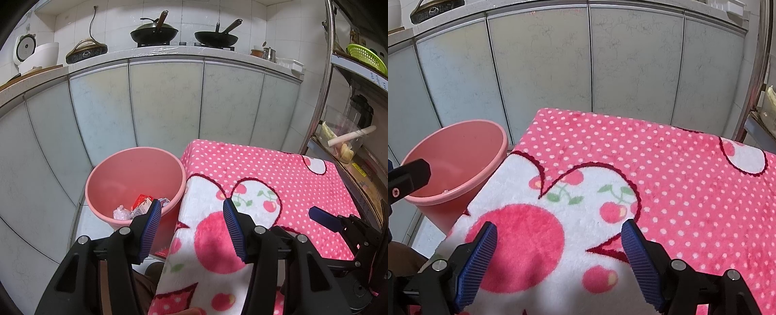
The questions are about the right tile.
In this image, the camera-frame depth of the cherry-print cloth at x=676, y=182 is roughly 26.4cm.
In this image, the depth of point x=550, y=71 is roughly 79.6cm.
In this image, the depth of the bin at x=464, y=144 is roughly 41.1cm.
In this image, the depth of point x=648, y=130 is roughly 34.1cm.
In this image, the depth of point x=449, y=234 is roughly 19.0cm.
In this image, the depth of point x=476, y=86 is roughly 80.5cm.
